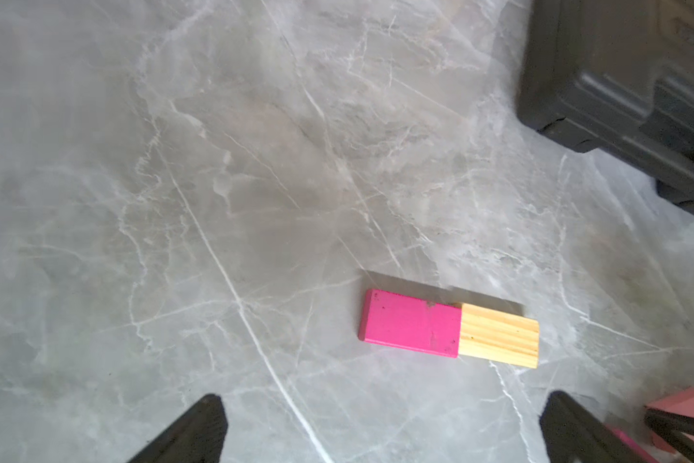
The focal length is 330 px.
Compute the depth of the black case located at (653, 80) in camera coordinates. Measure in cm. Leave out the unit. 23.0
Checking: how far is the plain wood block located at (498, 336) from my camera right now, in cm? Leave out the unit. 20.9
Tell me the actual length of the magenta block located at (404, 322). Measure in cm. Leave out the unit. 6.2
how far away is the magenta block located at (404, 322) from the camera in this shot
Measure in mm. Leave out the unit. 192
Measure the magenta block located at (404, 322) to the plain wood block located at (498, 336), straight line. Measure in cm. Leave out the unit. 6.5
